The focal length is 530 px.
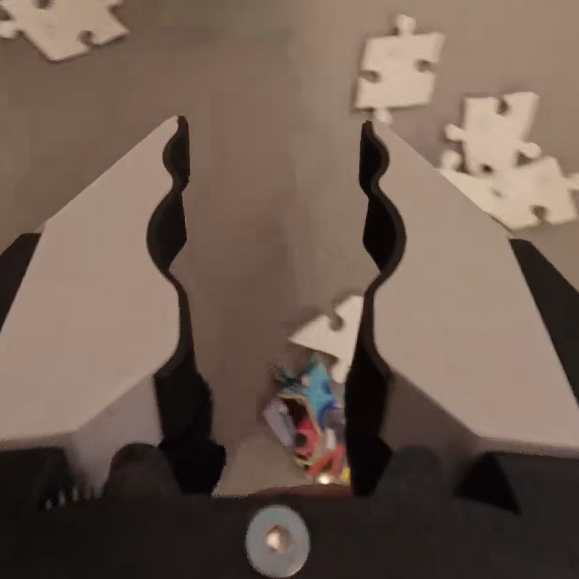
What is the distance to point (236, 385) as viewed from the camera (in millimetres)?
185

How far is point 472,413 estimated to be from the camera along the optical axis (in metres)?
0.071

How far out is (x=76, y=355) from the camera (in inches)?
2.92

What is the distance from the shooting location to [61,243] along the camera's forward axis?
89 mm

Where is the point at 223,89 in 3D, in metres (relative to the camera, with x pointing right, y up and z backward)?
(-0.024, 0.073, -0.178)

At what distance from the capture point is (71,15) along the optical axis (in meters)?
0.167

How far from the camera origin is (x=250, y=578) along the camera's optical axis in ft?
0.177

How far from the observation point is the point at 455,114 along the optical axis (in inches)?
7.45

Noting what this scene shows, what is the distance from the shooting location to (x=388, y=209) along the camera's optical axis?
9.9 cm

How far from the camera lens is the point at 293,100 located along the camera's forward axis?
181mm
